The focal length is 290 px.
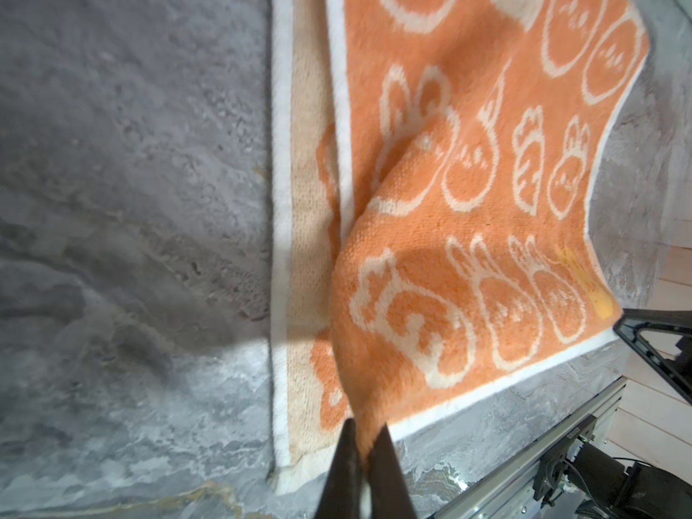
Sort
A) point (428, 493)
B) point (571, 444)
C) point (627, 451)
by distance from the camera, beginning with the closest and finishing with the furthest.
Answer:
point (428, 493)
point (571, 444)
point (627, 451)

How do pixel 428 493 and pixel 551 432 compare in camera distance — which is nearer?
pixel 428 493

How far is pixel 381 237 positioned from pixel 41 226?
0.330ft

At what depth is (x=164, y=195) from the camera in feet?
0.292

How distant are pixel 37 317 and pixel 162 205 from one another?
0.041 meters

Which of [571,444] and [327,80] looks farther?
[571,444]

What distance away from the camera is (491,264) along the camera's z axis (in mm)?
159

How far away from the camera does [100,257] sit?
0.085 metres

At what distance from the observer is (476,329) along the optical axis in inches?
4.96

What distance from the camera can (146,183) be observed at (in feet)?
0.284

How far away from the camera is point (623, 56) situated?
0.201 metres

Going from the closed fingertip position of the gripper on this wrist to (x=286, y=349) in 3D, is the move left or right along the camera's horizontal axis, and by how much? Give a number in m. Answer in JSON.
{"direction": "left", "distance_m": 0.030}

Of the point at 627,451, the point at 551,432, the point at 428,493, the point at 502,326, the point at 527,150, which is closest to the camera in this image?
the point at 502,326

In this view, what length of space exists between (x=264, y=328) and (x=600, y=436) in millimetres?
785

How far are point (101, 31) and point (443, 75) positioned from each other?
0.114 m

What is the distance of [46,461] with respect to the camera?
8.9 cm

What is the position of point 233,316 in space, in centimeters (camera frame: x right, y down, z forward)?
(-4.0, 2.0, 10.8)

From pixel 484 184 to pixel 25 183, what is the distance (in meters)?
0.173

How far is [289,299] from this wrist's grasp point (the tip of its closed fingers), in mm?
54

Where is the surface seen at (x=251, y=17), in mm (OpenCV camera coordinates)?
(-27, -67, 90)

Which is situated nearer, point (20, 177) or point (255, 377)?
point (20, 177)

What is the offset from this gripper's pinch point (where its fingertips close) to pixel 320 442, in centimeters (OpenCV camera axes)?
(-1.8, 3.3, 5.3)

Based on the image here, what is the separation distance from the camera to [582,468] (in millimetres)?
392

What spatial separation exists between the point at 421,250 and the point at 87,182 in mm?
118

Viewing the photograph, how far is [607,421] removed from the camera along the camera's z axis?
56.2 centimetres

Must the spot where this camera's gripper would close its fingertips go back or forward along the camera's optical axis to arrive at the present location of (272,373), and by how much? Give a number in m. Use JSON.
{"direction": "forward", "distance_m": 0.029}

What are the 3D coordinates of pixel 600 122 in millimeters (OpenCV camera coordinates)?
(192, -96, 209)
